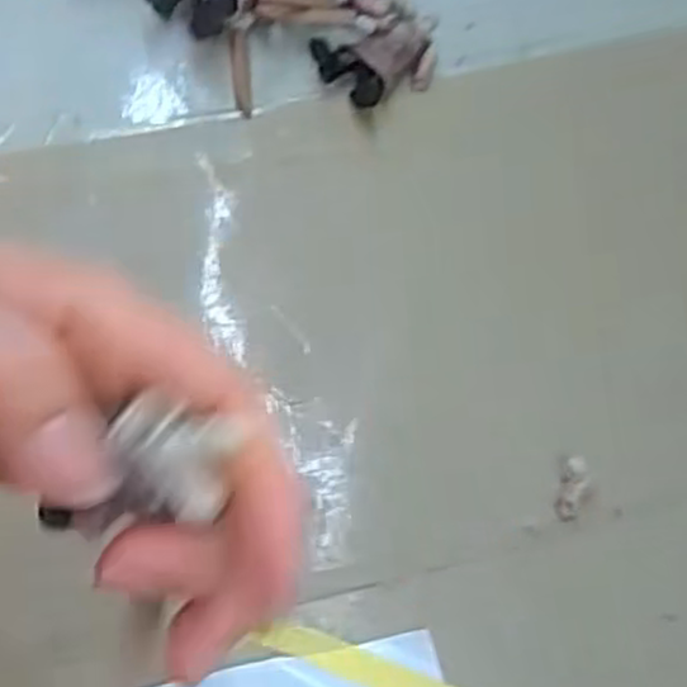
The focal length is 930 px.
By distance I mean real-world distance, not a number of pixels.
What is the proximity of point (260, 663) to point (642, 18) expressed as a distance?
1.065 ft

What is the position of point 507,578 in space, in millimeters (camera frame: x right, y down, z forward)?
(51, 75, 316)

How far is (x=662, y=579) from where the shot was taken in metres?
0.321

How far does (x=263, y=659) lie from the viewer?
29.1cm

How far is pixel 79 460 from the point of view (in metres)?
0.172

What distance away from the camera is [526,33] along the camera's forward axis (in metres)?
0.428

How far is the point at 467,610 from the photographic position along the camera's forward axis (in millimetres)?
310

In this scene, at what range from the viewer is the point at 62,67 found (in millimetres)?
430

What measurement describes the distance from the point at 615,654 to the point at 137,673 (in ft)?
0.488

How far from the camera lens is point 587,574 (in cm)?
31.9

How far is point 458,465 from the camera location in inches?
13.08

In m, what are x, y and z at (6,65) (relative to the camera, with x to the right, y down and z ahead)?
(-0.164, -0.136, 0.426)

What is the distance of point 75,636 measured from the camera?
0.287 metres

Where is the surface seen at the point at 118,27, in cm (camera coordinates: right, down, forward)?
(-10.8, -15.1, 42.3)

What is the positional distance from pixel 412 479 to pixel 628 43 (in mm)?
227
